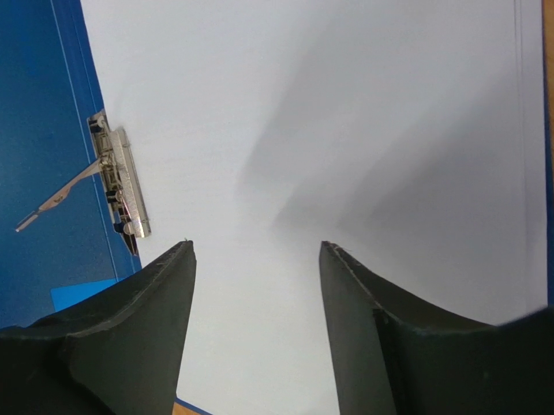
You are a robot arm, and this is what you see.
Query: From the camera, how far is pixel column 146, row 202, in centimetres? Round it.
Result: About 23 centimetres.
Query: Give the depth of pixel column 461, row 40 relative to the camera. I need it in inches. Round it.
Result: About 5 inches.
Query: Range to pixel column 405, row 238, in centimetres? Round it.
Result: About 15 centimetres.
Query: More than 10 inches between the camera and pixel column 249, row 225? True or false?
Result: False.
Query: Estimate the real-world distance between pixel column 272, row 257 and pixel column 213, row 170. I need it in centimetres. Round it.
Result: About 6 centimetres.
